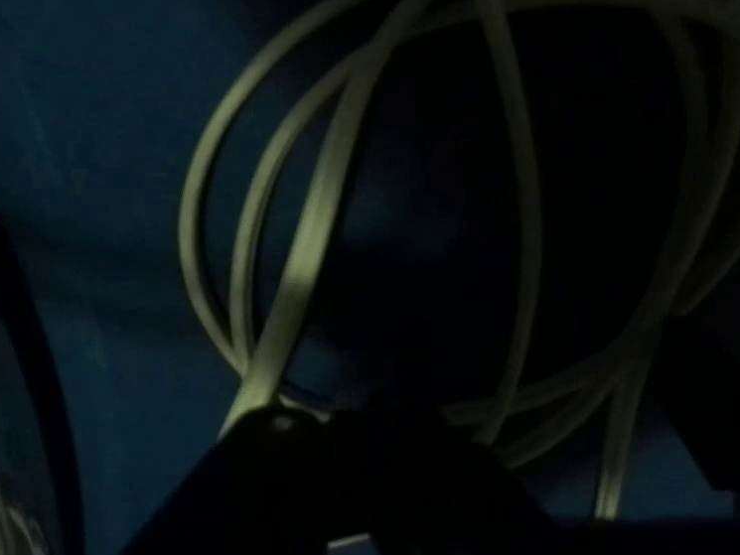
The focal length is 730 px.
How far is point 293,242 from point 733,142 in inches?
3.80

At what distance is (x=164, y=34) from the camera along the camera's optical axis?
14.8cm

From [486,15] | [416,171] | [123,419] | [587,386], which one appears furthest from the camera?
[123,419]

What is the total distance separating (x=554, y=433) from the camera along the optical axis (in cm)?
18.5

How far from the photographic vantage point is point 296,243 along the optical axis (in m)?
0.16

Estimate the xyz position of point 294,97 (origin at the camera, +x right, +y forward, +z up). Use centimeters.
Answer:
(-1.6, 15.3, 3.8)

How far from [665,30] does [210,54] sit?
0.09 m

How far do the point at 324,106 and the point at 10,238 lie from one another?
0.267 feet

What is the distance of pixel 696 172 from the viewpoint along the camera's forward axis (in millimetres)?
152

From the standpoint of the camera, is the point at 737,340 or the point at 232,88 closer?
the point at 232,88

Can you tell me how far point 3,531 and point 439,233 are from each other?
0.424 ft

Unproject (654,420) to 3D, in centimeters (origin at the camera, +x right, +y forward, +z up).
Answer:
(7.6, 19.1, -3.8)

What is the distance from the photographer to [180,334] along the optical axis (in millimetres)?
188

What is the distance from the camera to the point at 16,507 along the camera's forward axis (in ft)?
0.62

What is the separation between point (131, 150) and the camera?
16.2 centimetres

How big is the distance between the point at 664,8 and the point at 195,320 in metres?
0.13

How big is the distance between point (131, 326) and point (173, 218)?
34 millimetres

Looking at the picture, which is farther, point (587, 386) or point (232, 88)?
point (587, 386)

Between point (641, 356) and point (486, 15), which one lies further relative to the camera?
point (641, 356)

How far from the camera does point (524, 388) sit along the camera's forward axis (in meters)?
0.18

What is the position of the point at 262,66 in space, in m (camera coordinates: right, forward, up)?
(-0.022, 0.149, 0.043)

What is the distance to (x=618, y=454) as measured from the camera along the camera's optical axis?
188mm

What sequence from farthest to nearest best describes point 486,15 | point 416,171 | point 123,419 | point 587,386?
point 123,419, point 587,386, point 416,171, point 486,15
